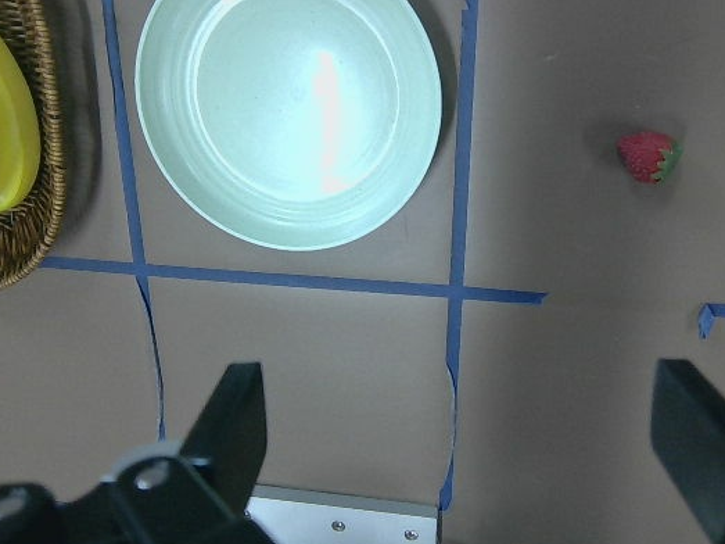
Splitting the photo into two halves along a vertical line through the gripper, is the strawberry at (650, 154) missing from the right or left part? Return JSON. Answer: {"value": "left"}
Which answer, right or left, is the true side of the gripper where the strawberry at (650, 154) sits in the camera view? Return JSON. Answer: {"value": "right"}
